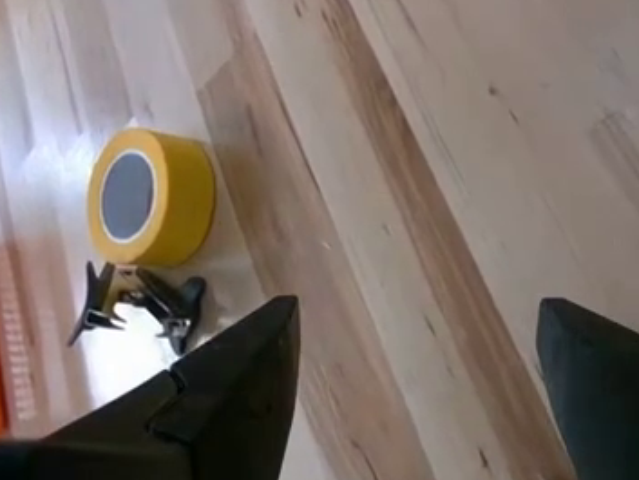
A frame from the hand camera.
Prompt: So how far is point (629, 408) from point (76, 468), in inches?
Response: Close to 2.6 inches.

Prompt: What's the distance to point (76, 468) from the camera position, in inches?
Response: About 1.7 inches from the camera.

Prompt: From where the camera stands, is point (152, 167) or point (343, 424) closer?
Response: Point (343, 424) sits closer.

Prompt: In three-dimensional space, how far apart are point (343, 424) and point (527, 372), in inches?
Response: 2.9 inches or so.

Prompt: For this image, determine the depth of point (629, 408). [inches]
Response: 2.9 inches.

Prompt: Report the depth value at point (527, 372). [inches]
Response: Somewhere near 6.7 inches.

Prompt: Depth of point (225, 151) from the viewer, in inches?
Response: Its depth is about 10.4 inches.

